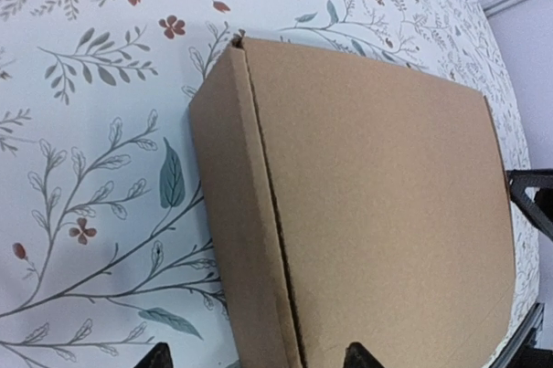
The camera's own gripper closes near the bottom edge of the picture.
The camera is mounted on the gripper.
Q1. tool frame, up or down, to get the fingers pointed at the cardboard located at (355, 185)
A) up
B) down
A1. A)

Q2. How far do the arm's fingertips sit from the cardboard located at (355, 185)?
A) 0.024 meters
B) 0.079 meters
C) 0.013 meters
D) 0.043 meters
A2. B)

